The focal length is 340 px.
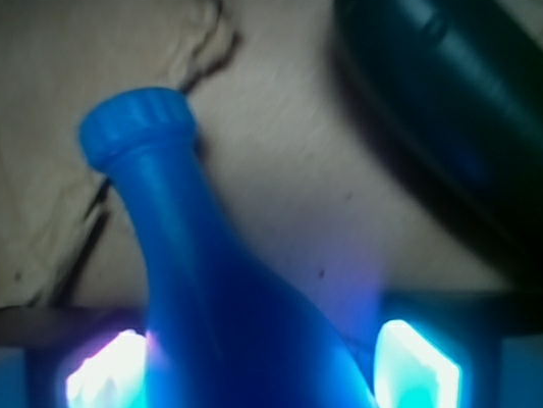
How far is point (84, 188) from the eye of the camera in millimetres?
59

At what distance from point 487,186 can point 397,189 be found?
14 millimetres

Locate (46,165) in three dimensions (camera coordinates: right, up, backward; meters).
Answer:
(-0.041, 0.007, -0.058)

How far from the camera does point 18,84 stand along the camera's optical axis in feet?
0.188

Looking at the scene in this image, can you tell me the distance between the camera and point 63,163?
0.058m

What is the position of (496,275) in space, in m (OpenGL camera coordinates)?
(0.039, -0.012, -0.058)

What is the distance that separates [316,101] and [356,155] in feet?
0.037

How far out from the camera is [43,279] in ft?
0.194

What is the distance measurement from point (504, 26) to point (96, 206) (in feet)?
0.227

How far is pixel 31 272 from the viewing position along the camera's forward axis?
5.9 centimetres

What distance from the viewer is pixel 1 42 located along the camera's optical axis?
0.057 metres

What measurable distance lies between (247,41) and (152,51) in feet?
0.054

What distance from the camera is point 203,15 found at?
0.182ft

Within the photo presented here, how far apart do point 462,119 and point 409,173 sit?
1.5 cm

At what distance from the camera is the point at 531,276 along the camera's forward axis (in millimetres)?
58

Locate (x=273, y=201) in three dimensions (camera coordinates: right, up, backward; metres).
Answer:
(0.000, 0.000, -0.059)

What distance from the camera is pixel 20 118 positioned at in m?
0.058
